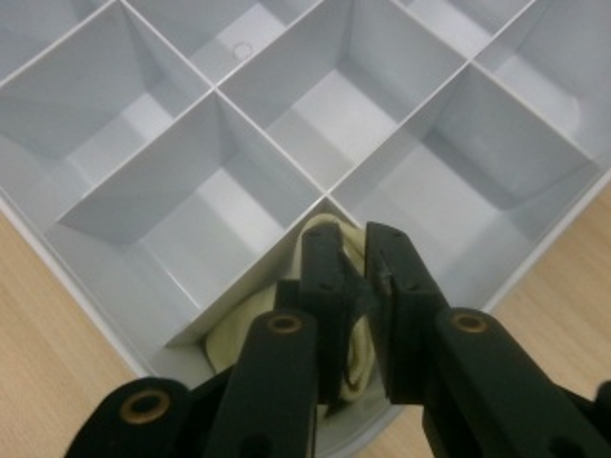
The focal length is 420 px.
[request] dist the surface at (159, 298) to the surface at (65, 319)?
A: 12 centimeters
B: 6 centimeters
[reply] B
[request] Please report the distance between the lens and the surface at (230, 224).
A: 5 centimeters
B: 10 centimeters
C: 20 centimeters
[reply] C
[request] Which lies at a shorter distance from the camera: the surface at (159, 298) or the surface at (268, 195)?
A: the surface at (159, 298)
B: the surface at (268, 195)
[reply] A
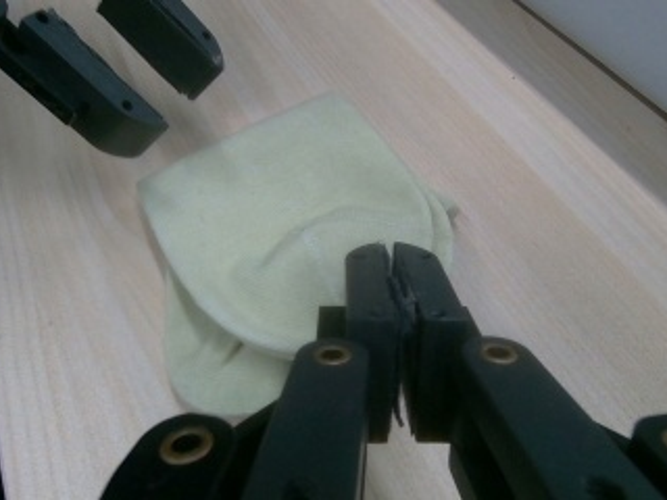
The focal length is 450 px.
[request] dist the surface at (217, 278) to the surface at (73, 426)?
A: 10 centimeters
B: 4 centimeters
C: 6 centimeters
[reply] C
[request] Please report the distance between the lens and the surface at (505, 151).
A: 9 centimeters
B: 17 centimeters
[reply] B
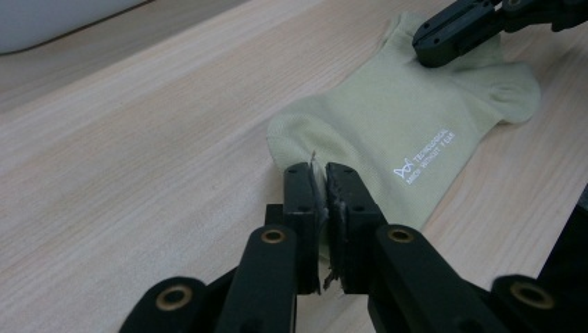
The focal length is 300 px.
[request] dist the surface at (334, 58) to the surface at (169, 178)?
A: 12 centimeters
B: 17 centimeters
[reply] A
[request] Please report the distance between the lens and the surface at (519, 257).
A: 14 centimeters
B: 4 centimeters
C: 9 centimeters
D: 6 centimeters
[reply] A
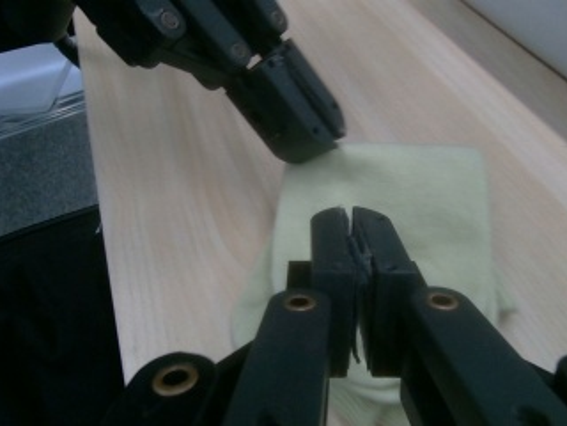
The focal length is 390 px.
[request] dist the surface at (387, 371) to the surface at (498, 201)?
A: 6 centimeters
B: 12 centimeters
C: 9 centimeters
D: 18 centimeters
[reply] B
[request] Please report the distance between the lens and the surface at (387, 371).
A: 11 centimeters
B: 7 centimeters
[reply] B
